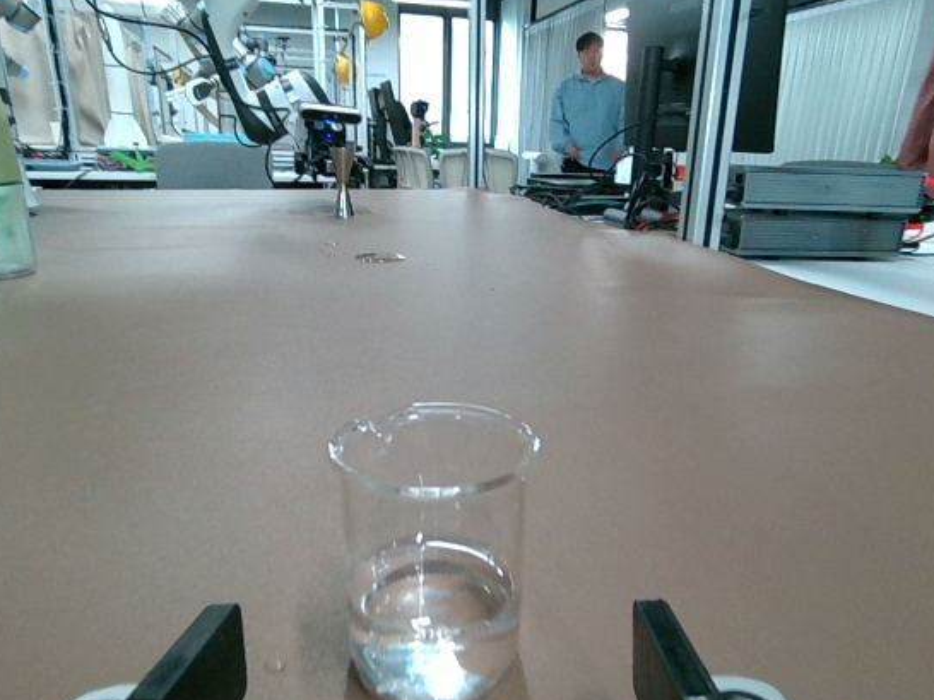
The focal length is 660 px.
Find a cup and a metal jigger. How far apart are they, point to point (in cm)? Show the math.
Cup: pixel (433, 473), depth ≈ 17.7 cm
Metal jigger: pixel (341, 153), depth ≈ 114.8 cm
Difference in the image plane ≈ 46.7 cm
Depth difference = 114.8 - 17.7 = 97.1 cm
Distance = √(difference in the image plane² + depth difference²) = √(46.7² + 97.1²) = 107.7 cm
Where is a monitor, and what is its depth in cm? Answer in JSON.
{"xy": [664, 19], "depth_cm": 134.1}
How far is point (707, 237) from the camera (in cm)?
81.7
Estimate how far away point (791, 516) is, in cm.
24.5
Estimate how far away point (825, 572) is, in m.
0.212
